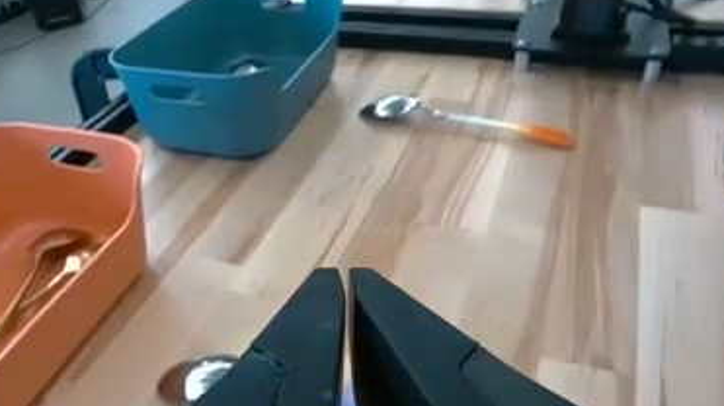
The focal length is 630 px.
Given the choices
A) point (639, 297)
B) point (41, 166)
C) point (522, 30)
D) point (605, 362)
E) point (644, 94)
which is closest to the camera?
point (605, 362)

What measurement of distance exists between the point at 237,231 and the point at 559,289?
204 millimetres

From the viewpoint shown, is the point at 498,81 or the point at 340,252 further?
the point at 498,81

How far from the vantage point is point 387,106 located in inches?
21.52

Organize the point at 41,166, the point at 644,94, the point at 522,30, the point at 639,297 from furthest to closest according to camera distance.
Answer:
the point at 522,30 → the point at 644,94 → the point at 41,166 → the point at 639,297

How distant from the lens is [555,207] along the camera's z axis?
1.411 ft

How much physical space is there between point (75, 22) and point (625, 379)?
3500 millimetres

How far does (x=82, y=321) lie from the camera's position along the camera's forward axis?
1.091ft

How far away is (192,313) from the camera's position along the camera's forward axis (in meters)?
0.364

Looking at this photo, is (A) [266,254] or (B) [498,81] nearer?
(A) [266,254]

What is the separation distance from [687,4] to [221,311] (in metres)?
0.552

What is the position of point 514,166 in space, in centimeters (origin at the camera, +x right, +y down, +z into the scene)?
(10.8, -2.6, 47.0)

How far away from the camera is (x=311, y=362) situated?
0.070m

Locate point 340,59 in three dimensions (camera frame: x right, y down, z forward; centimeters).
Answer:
(-2.3, -14.4, 63.3)

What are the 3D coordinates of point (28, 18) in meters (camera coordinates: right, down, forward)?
(-1.864, -1.032, 3.312)

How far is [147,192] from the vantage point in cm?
46.4

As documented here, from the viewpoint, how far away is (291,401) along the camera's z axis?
0.202ft

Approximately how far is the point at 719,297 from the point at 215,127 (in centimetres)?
33.9

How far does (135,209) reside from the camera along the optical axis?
355 mm

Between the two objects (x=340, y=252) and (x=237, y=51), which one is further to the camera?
(x=237, y=51)

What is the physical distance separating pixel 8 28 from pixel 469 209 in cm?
354.8

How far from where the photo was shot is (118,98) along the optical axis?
538 millimetres

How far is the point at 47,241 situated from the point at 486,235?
0.283 m
